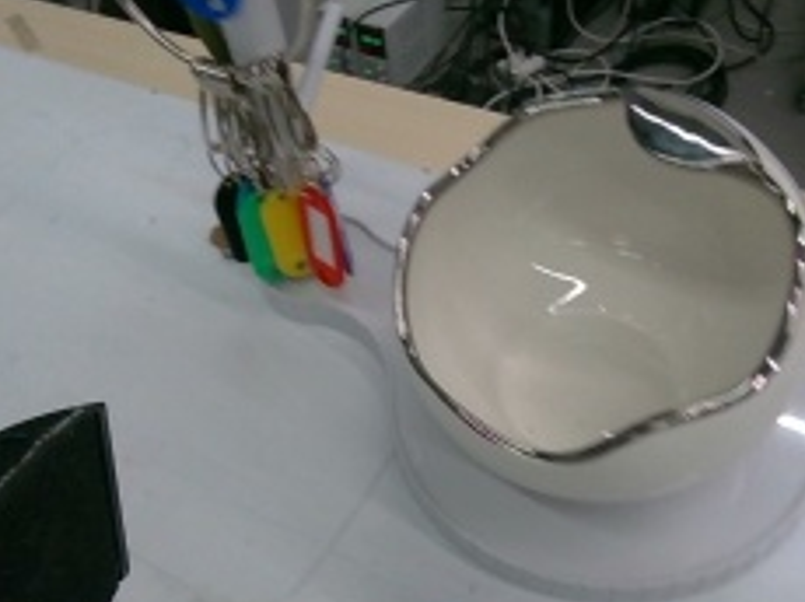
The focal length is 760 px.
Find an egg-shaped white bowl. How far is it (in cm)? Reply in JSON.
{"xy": [614, 271], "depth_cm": 29.0}
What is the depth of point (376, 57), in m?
1.470
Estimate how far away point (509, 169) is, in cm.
26.9
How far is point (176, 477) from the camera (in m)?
0.315
